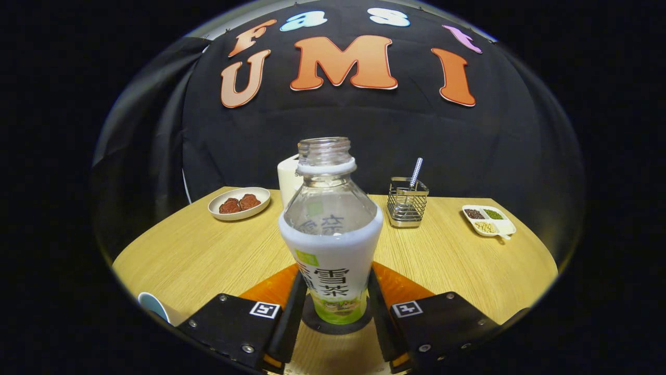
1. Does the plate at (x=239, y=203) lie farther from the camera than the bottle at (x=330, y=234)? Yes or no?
yes
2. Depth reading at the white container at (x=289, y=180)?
roughly 28.3 cm
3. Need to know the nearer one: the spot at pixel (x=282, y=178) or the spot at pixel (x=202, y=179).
the spot at pixel (x=282, y=178)
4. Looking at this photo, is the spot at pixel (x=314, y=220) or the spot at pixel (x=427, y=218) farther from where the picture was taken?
the spot at pixel (x=427, y=218)
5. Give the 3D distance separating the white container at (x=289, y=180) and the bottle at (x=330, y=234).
roughly 22.5 cm
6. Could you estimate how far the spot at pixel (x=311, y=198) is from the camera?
roughly 8.8 cm
